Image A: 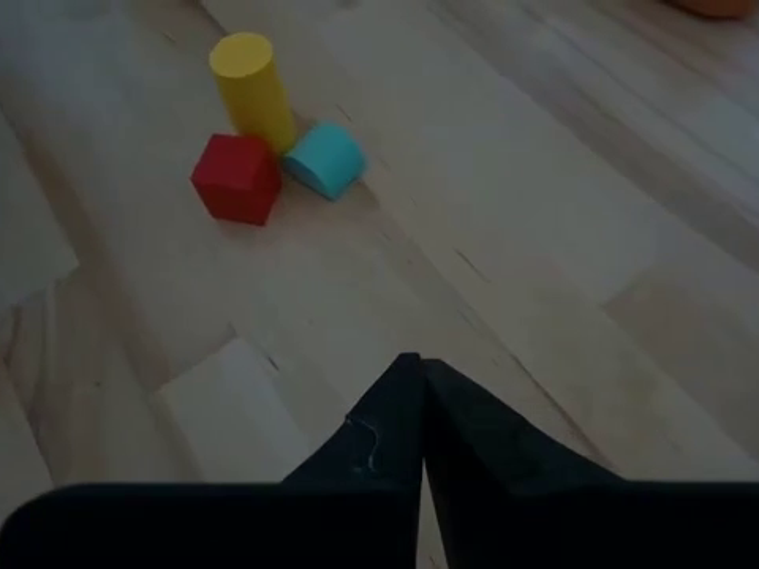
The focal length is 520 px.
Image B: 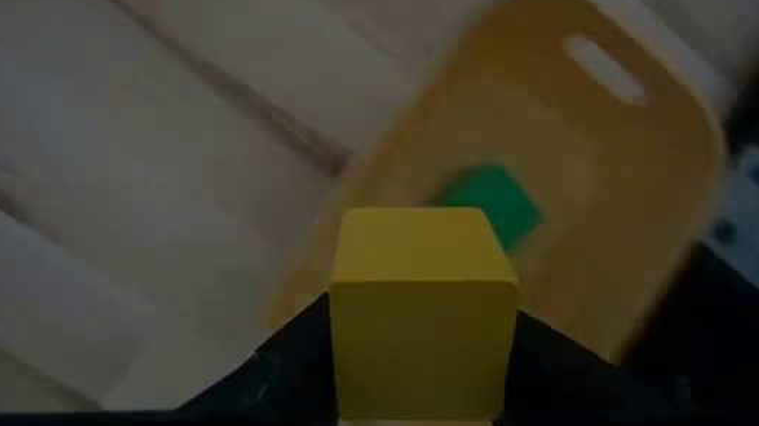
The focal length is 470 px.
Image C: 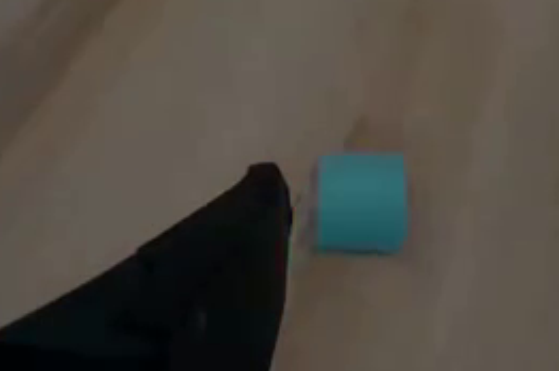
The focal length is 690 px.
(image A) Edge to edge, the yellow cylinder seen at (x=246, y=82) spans 29 millimetres.
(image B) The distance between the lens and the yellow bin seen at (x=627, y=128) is 180 millimetres.
